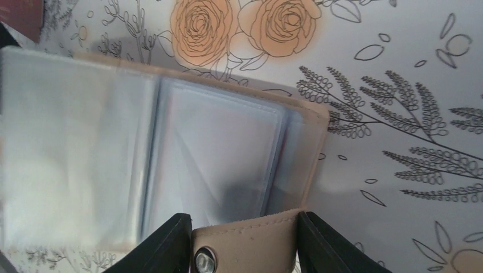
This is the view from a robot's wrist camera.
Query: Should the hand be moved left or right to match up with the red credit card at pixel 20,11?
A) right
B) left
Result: B) left
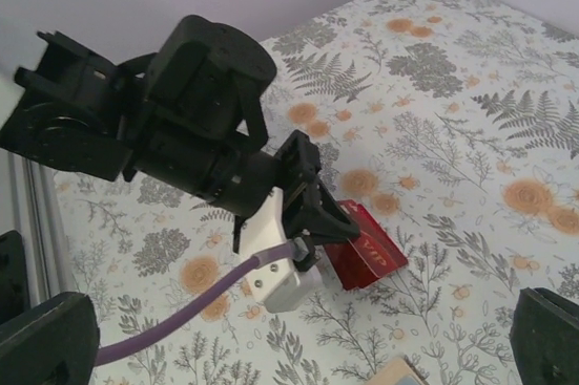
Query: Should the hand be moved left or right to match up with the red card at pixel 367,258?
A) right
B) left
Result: A) right
